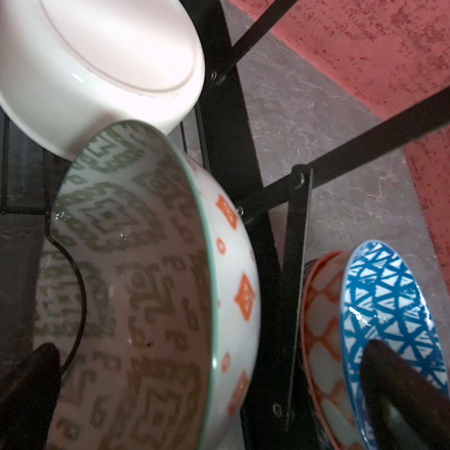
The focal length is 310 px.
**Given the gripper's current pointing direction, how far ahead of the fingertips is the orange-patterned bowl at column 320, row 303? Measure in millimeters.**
50 mm

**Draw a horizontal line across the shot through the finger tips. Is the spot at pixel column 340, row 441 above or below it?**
below

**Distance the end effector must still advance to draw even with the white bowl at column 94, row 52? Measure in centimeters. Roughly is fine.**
8 cm

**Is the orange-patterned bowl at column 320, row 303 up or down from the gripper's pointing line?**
down

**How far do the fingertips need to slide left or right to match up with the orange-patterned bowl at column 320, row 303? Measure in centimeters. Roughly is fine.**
right: 6 cm

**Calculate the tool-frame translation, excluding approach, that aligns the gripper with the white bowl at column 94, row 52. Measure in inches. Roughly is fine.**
left: 2 in and up: 3 in

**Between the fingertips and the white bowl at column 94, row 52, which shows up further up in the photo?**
the white bowl at column 94, row 52

